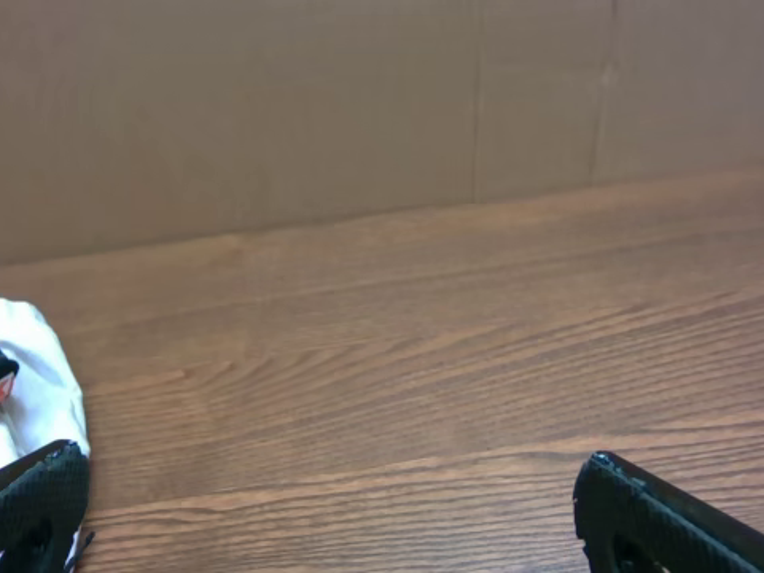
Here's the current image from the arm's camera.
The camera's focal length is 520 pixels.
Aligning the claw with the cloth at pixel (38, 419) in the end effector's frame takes 192 millimeters left and 151 millimeters down.
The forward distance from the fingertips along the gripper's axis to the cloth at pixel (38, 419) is 190 millimeters.
